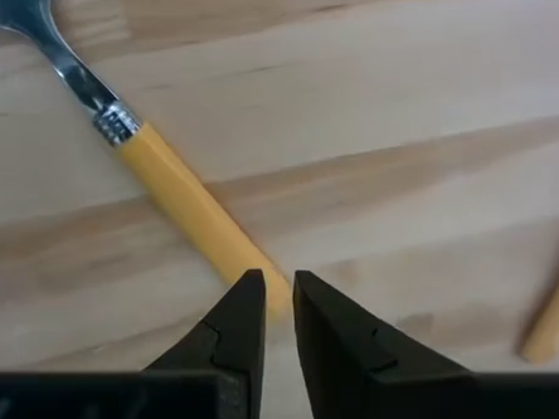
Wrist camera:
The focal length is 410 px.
Find the depth of the orange-handled spoon at column 129, row 135.
=> Around 11.7 centimeters
In this photo, does pixel column 513, row 126 lie less than 7 centimeters from the point the shot was taken from?
=> No
Which of pixel column 424, row 245 or pixel column 152, row 152 is the shorter distance from the camera?
=> Pixel column 152, row 152
Check if pixel column 338, row 334 is closer to camera than pixel column 13, row 286.
=> Yes
Quick check: how far is pixel column 424, row 245 from the orange-handled spoon at column 129, row 135?
=> Around 12.2 centimeters
Distance from pixel column 338, row 334 to pixel column 395, row 167?
=> Around 8.8 centimeters
